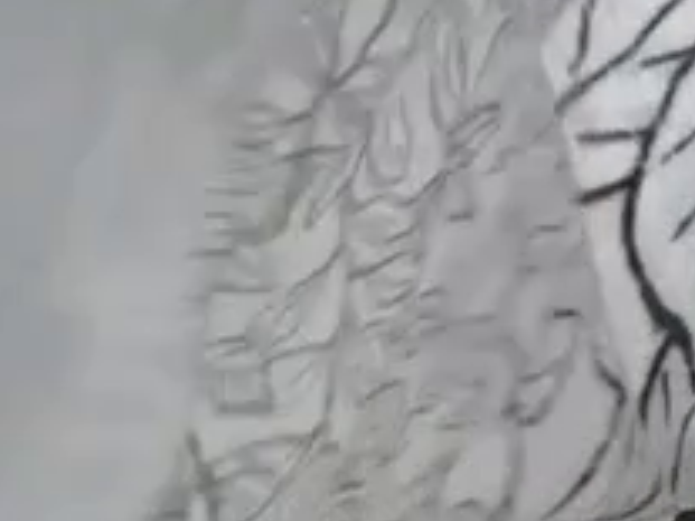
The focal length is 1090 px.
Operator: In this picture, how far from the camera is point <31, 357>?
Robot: 537 mm
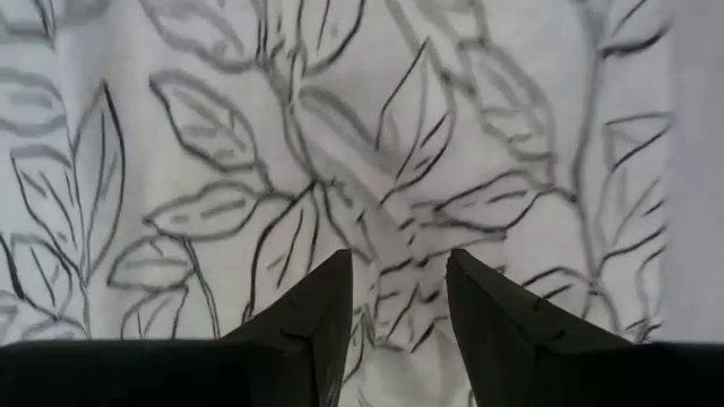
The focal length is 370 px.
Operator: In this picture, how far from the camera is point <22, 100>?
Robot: 131 mm
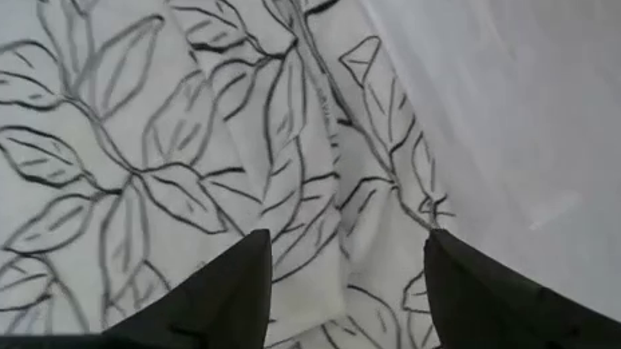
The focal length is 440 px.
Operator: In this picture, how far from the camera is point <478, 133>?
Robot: 192 mm
